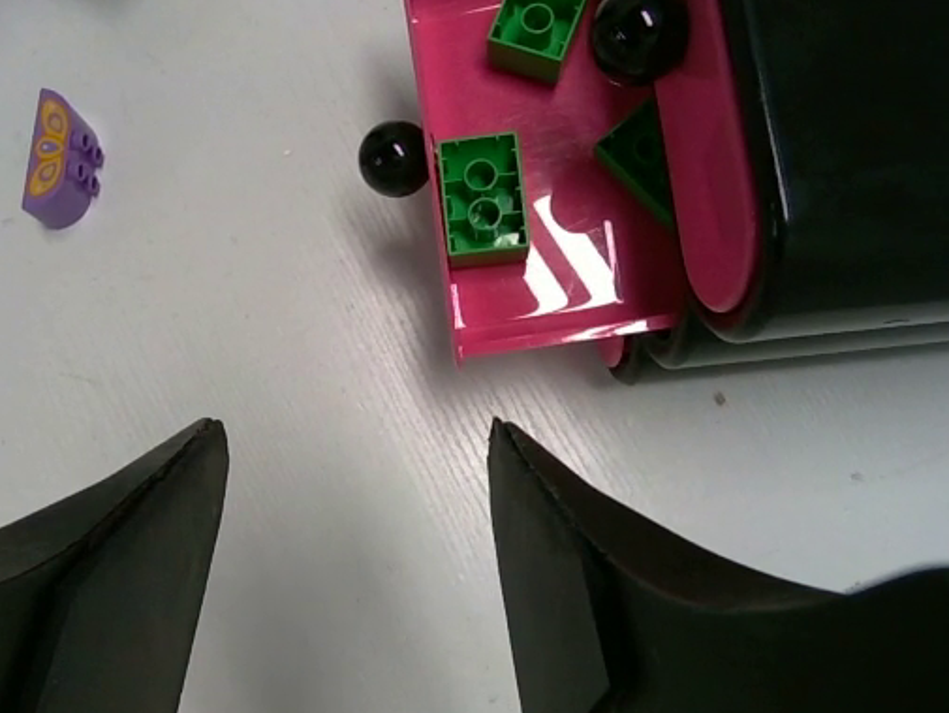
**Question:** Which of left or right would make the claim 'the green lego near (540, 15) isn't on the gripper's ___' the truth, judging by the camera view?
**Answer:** left

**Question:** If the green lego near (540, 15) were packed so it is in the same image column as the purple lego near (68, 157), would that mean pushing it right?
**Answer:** no

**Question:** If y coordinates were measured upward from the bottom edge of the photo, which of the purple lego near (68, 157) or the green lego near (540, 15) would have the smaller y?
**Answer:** the purple lego

